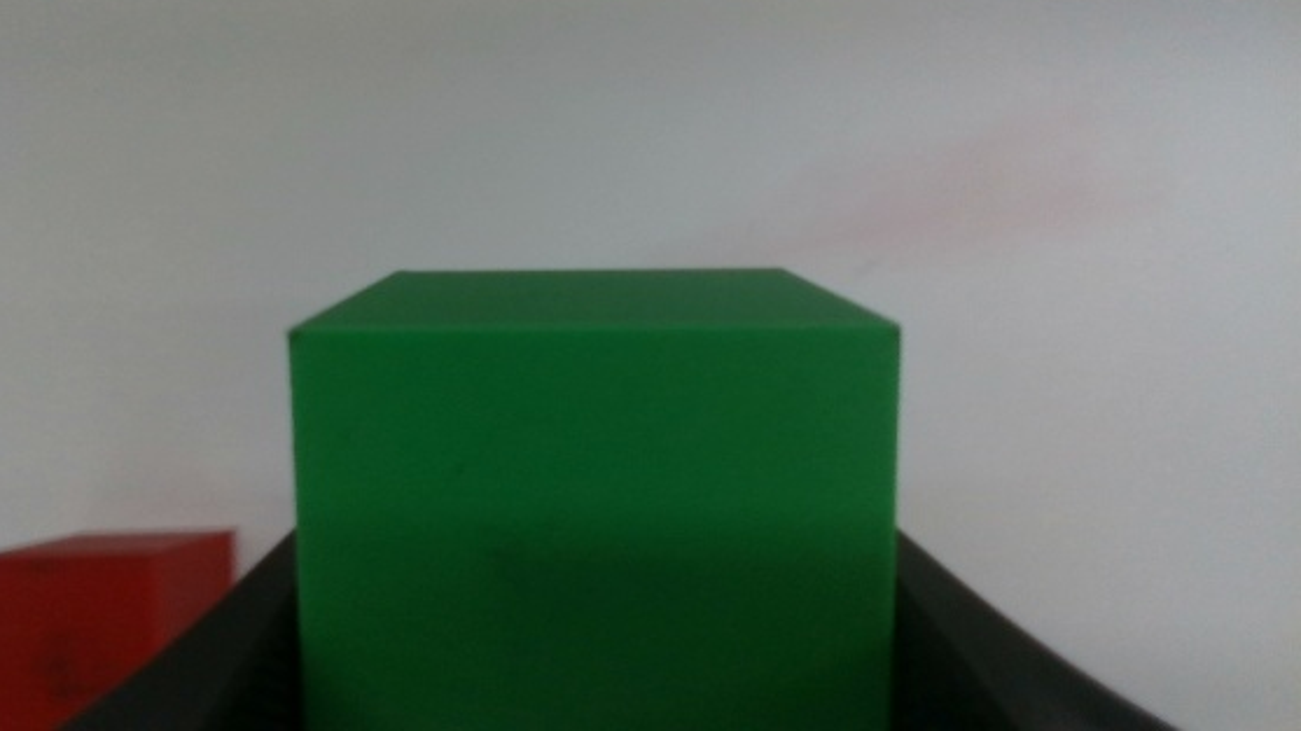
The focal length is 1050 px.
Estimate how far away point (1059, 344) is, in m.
0.302
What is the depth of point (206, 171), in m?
0.335
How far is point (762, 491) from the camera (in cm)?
9.5
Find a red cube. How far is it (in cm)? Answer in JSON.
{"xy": [89, 599], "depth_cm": 27.2}
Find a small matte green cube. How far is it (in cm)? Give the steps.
Location: (596, 440)
Endpoints: (300, 500), (893, 500)
Apparent size = 893 - 300 = 593 px
True size ~ 5.3 cm
Depth = focal length * true size / apparent size = 1050 * 5.3 / 593 = 9.4 cm
